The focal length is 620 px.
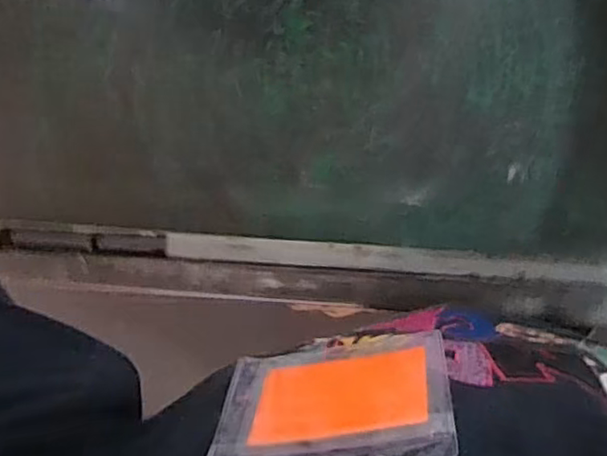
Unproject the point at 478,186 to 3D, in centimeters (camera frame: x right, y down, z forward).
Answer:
(21.7, -5.1, 74.8)

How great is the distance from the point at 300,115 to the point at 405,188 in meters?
0.17

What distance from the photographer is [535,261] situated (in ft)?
2.37

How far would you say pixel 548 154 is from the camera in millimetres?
721

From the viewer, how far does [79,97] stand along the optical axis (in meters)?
0.89

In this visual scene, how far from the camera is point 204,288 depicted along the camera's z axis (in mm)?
826

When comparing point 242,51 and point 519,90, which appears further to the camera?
point 242,51

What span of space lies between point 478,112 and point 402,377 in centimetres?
54.5

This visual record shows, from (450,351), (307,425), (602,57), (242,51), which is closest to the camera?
(307,425)

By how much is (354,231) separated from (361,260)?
39 millimetres

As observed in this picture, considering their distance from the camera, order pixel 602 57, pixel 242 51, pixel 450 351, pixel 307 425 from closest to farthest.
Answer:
pixel 307 425 → pixel 450 351 → pixel 602 57 → pixel 242 51

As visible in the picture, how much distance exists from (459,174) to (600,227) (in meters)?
0.18

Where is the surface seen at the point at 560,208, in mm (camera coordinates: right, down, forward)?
(310, -23, 719)

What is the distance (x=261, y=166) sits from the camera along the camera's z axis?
827mm

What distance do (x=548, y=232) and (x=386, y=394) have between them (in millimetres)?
526

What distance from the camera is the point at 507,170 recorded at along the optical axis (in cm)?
73.7

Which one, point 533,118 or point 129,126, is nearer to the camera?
point 533,118

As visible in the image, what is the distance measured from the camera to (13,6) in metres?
0.94

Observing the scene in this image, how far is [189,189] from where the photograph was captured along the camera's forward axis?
0.85 metres

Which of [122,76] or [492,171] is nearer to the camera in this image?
[492,171]

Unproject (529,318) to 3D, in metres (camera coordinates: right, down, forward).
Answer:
(0.272, 0.108, 0.721)

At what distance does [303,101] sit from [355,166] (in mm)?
110

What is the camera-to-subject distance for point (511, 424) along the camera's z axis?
0.26 m
